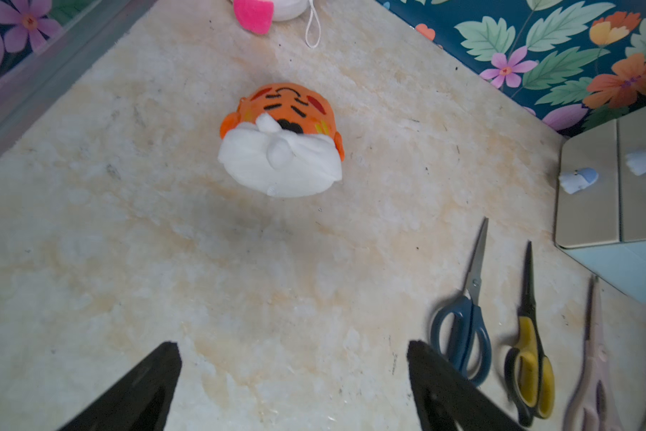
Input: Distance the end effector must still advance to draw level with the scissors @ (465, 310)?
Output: about 0.106 metres
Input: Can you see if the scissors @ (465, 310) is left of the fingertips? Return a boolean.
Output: false
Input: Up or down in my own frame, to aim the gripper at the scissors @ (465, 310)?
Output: down
